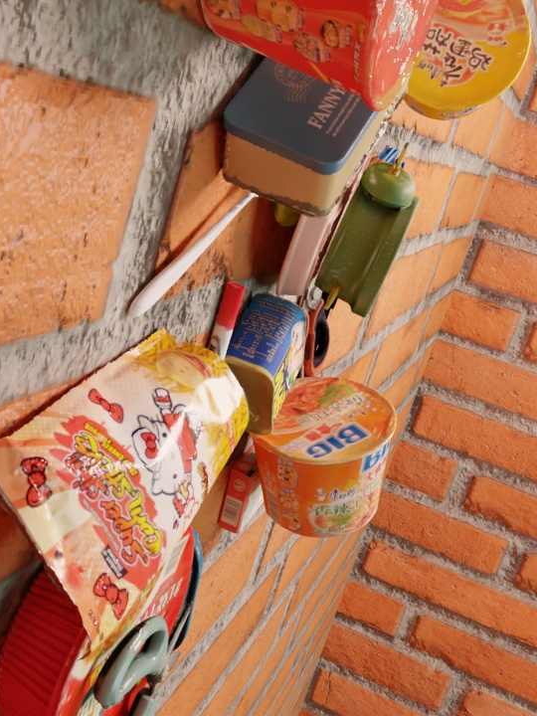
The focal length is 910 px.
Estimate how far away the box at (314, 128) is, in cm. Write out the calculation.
Endpoints: (225, 107), (360, 165)
Real size ≈ 10.1 cm
Apparent size = √((360 - 225)² + (165 - 107)²) = 147 px
Depth = focal length × real size / apparent size = 910 × 10.1 / 147 = 62.5 cm
